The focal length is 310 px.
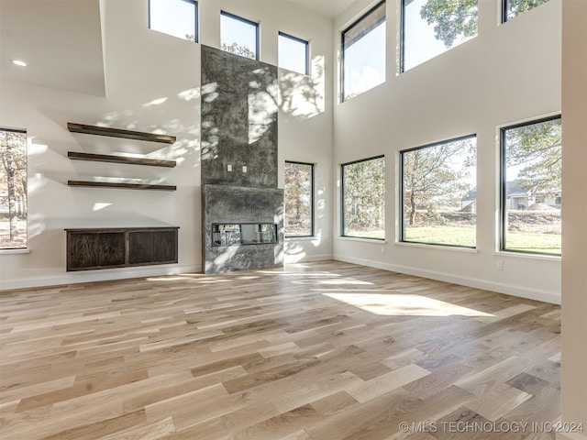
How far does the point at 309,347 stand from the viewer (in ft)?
7.69

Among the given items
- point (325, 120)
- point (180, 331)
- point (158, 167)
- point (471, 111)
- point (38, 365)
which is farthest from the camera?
point (325, 120)

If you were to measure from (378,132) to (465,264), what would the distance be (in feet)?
9.22

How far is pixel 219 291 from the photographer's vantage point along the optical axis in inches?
160

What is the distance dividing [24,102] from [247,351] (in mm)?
4676

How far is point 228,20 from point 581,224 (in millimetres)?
6476

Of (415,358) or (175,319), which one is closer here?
(415,358)

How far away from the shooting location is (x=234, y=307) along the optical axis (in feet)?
11.0

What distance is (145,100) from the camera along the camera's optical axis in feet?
16.7

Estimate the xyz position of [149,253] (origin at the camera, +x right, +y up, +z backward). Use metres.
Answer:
(-2.26, -0.53, -4.89)

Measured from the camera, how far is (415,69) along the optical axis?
16.9ft

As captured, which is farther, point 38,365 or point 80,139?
point 80,139

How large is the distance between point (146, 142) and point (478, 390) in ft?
16.3

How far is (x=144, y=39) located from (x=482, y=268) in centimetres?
619

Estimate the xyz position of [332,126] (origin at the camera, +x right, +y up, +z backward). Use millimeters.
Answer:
(878, 2097, -6996)

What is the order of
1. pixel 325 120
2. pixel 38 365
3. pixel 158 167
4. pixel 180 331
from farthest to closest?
pixel 325 120 > pixel 158 167 > pixel 180 331 > pixel 38 365

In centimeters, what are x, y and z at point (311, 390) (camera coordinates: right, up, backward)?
(10, -98, -177)

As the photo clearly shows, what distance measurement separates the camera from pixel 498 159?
405 centimetres

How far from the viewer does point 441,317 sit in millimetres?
3025

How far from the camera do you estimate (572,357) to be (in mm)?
1247

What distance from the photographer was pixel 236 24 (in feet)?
19.6

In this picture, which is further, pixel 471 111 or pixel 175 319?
pixel 471 111

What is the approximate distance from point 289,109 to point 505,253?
4.63 meters
